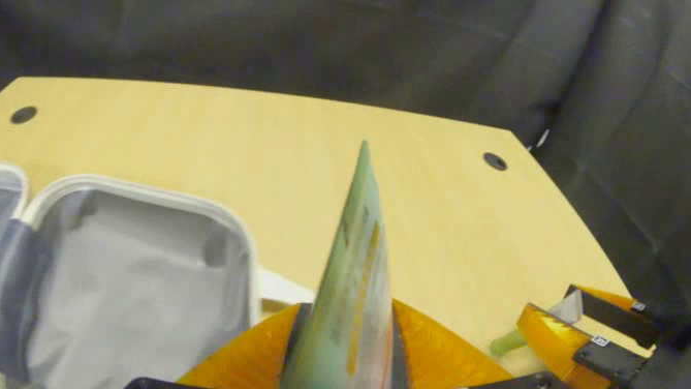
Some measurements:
The range from the camera to the suitcase @ (97,291) is 0.233 metres.
The range from the camera to the surface at (433,364) is 0.077 metres.
The range from the camera to the surface at (470,373) is 0.069 metres.
The range from the camera to the surface at (623,211) is 0.731 metres.
